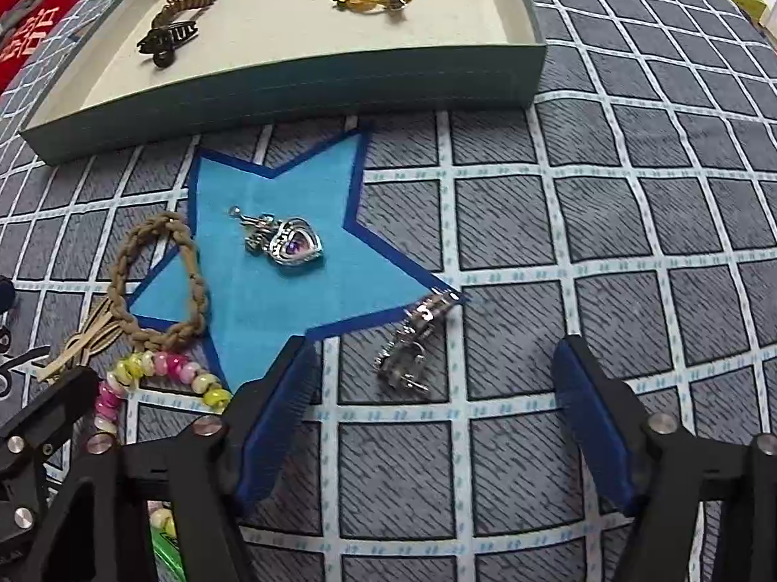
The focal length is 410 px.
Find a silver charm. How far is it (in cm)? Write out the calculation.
Position in the image: (402, 362)
Endpoints: (397, 390), (429, 295)
Size in pixels = sqrt((429 - 397)^2 + (390 - 295)^2) = 100 px
Physical size ≈ 3.1 cm
Distance from the camera = focal length * physical size / size in pixels = 410 * 3.1 / 100 = 12.7 cm
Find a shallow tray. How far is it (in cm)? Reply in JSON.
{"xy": [273, 51], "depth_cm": 19.3}
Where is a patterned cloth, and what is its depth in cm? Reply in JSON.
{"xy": [674, 207], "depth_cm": 14.9}
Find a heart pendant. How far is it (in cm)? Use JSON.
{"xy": [295, 243], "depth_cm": 13.7}
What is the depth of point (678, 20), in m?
0.226
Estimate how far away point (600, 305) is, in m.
0.130
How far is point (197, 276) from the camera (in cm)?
12.7
